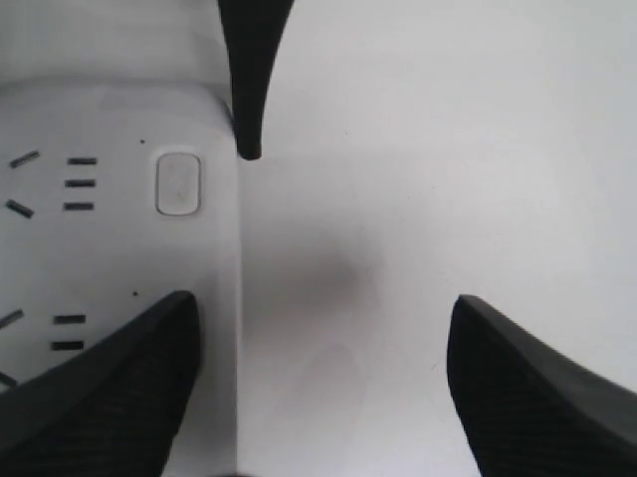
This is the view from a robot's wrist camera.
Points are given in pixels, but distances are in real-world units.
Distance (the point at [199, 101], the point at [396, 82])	6.3 centimetres
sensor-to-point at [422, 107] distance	15.9 centimetres
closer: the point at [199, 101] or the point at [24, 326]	the point at [24, 326]
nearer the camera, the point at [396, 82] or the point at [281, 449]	the point at [281, 449]
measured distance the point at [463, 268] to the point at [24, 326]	12.2 centimetres
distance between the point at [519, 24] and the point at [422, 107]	4.7 centimetres
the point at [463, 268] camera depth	15.5 centimetres
